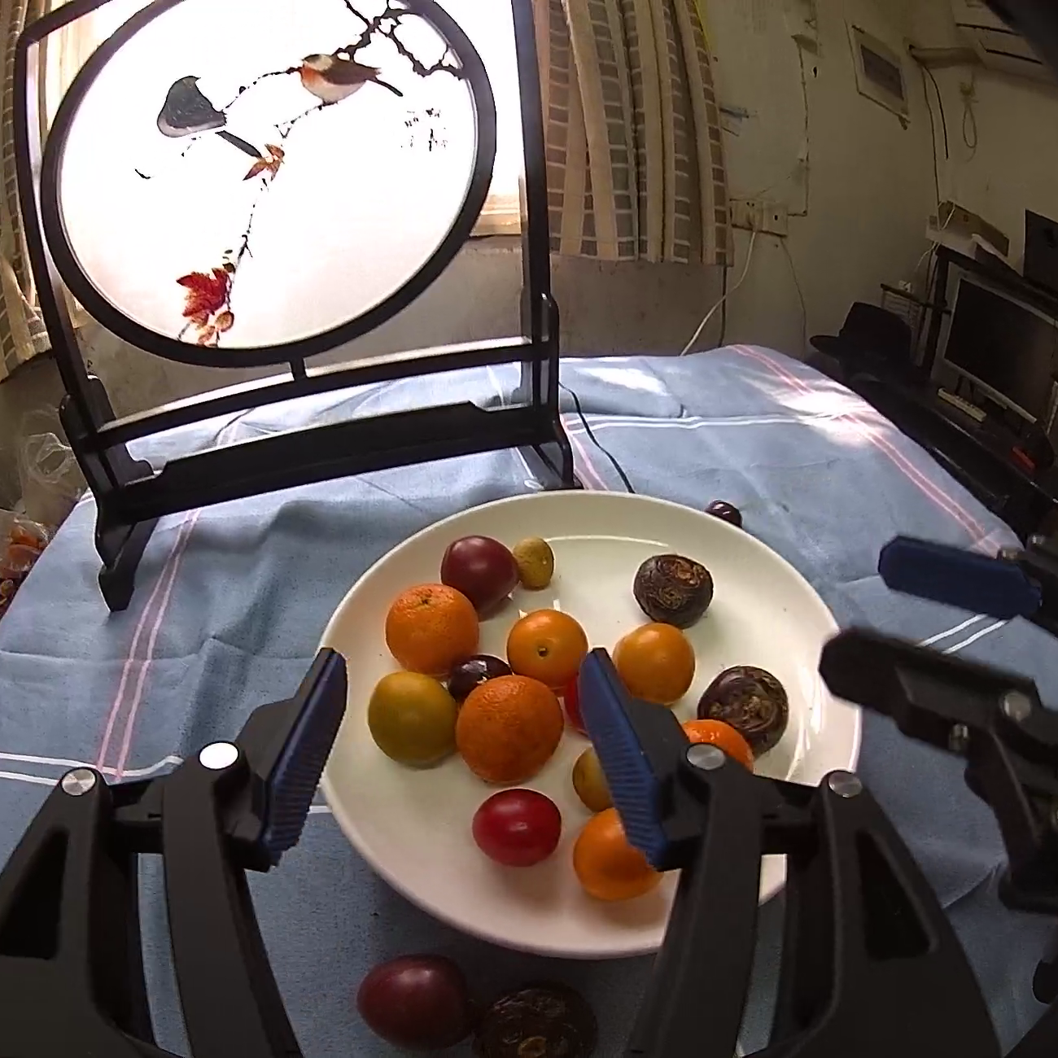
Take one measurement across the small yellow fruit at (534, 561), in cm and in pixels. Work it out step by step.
True size ≈ 2.9 cm
Endpoints: (529, 537), (541, 588)
Apparent size = sqrt((541 - 529)^2 + (588 - 537)^2) = 52 px
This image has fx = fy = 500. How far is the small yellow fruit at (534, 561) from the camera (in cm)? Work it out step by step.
Distance = focal length * true size / apparent size = 500 * 2.9 / 52 = 27.9 cm
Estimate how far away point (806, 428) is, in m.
0.426
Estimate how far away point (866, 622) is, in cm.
23.3
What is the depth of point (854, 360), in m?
0.879
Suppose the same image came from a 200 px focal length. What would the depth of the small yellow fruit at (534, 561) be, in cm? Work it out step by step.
Distance = focal length * true size / apparent size = 200 * 2.9 / 52 = 11.2 cm
